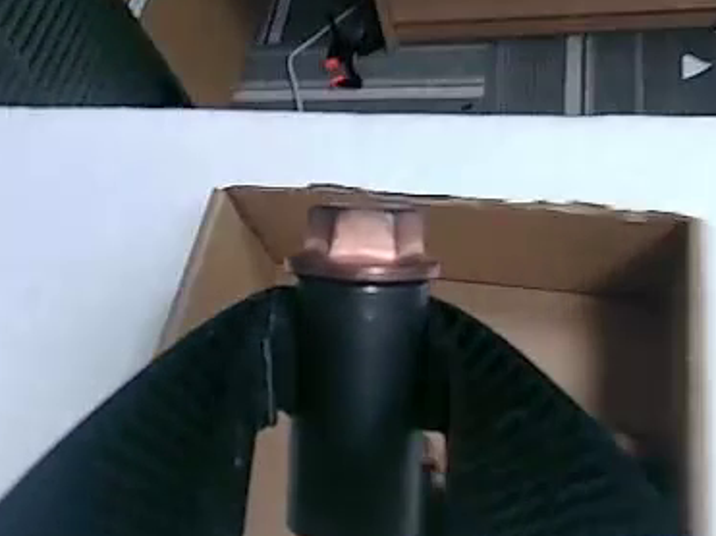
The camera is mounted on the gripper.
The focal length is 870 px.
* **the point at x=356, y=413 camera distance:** 12.6 centimeters
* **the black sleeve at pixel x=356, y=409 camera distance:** 12.6 centimeters
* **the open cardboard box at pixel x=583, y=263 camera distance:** 27.9 centimeters
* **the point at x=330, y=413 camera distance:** 12.7 centimeters
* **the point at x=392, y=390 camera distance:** 12.7 centimeters
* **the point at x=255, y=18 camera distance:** 146.5 centimeters
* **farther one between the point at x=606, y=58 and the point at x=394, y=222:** The point at x=606, y=58
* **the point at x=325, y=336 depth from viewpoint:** 12.5 centimeters
